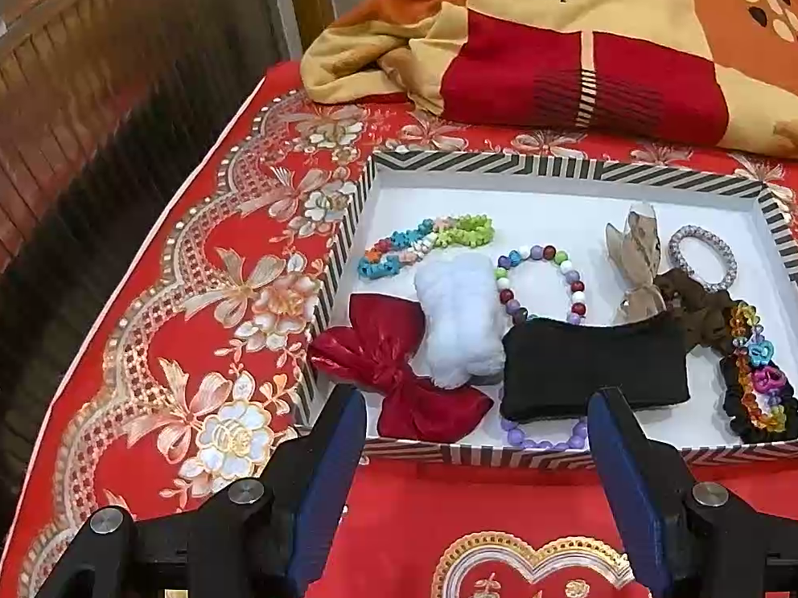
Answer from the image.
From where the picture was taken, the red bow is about 272 millimeters away.
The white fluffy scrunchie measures 43 millimeters across.
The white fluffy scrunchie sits 280 millimeters from the camera.
